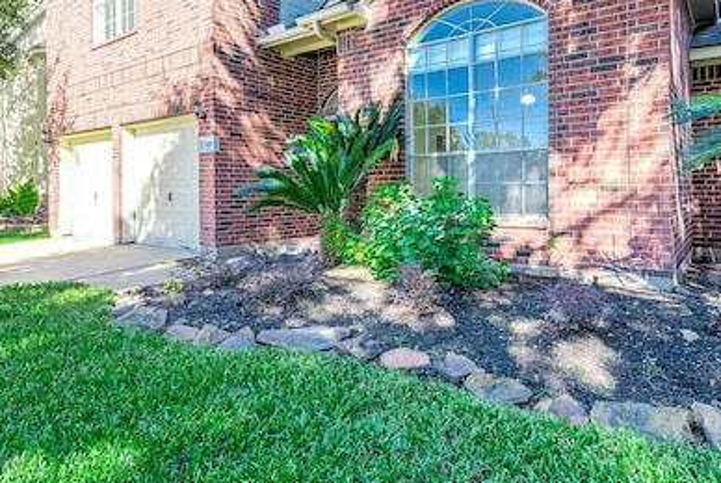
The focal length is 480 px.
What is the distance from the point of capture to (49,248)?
9.58 m

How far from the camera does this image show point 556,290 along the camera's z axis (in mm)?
4119

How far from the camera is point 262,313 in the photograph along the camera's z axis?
4.66 metres

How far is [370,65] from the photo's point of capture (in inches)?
271

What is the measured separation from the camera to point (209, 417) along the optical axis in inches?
107

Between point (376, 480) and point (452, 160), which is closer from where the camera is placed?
point (376, 480)

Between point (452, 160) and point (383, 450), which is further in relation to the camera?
point (452, 160)

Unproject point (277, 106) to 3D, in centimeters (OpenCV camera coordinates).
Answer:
(-151, -252, 868)

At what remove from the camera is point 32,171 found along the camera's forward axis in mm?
16600

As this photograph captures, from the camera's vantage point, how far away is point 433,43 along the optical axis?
6301 mm

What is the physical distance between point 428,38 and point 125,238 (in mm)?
7101

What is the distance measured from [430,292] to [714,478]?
2448 millimetres

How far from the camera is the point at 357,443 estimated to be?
2445 millimetres

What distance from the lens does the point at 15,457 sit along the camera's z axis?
2.41 m

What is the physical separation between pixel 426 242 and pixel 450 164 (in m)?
2.07

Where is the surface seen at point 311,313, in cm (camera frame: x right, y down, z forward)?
(-45, 63, 463)

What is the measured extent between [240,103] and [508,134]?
460 centimetres

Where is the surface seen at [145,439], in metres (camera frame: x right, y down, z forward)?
(-1.05, 0.95, 2.53)

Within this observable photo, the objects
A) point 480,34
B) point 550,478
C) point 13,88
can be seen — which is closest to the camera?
point 550,478

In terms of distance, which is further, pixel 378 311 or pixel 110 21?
pixel 110 21

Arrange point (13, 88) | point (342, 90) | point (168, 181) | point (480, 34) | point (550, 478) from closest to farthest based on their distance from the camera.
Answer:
point (550, 478)
point (480, 34)
point (342, 90)
point (168, 181)
point (13, 88)

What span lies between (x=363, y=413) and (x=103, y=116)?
9356 millimetres

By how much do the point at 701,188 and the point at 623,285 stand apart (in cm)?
317
